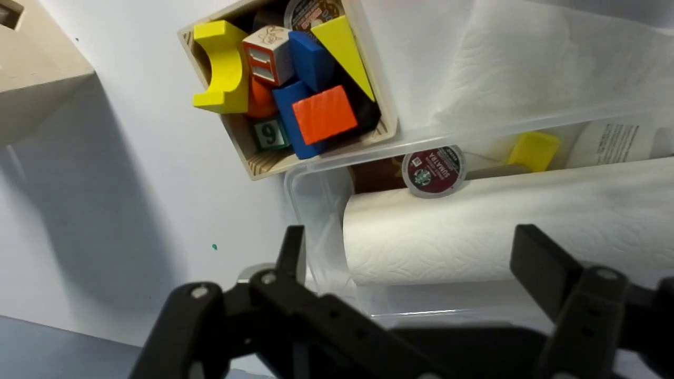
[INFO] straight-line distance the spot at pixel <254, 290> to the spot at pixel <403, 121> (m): 0.277
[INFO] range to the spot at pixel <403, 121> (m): 0.356
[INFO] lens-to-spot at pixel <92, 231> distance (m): 0.497
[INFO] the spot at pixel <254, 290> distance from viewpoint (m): 0.109
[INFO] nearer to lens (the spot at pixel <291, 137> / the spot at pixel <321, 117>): spot at pixel <321, 117>
